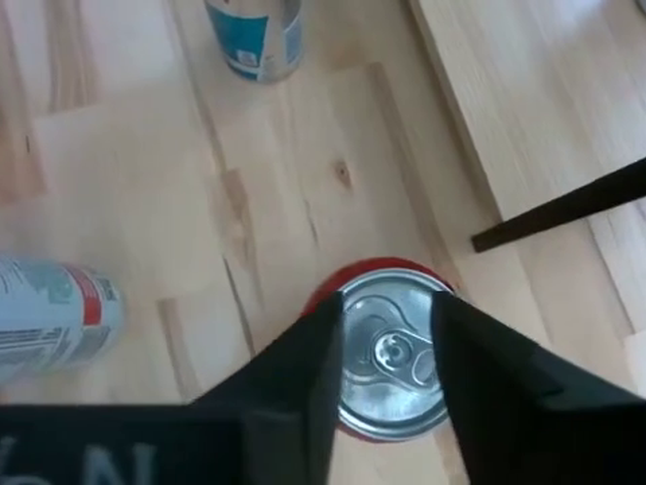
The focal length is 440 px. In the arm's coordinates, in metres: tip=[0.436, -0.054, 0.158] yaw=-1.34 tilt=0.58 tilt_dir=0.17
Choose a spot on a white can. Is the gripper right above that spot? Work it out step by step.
White can: at (24, 314)
Where the gripper would land: (384, 318)
Offset right in the image ≈ -0.131 m
Offset up in the image ≈ 0.001 m
Image right, in the arm's axes = (cos(yaw), sin(yaw)) = (cos(-1.34), sin(-1.34)) = (0.229, -0.973)
Image up, in the arm's axes = (-sin(yaw), cos(yaw)) = (0.973, 0.229)
Move = offset right × image right + offset up × image up = -0.131 × (0.229, -0.973) + 0.001 × (0.973, 0.229) = (-0.029, 0.128) m
New position = tip + move = (0.436, -0.054) + (-0.029, 0.128) = (0.407, 0.074) m
Length of the move = √((-0.029)² + 0.128²) = 0.131 m
Lined up (within 0.02 m)? 0.131 ≥ 0.02, so no
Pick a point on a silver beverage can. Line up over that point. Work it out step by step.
Silver beverage can: at (257, 24)
Where the gripper would land: (384, 318)
Offset right in the image ≈ -0.057 m
Offset up in the image ≈ 0.149 m
Image right, in the arm's axes = (cos(yaw), sin(yaw)) = (cos(-1.34), sin(-1.34)) = (0.229, -0.973)
Image up, in the arm's axes = (-sin(yaw), cos(yaw)) = (0.973, 0.229)
Move = offset right × image right + offset up × image up = -0.057 × (0.229, -0.973) + 0.149 × (0.973, 0.229) = (0.132, 0.090) m
New position = tip + move = (0.436, -0.054) + (0.132, 0.090) = (0.568, 0.036) m
Length of the move = √(0.132² + 0.090²) = 0.160 m
Lined up to begin with (within 0.02 m)? 0.160 ≥ 0.02, so no
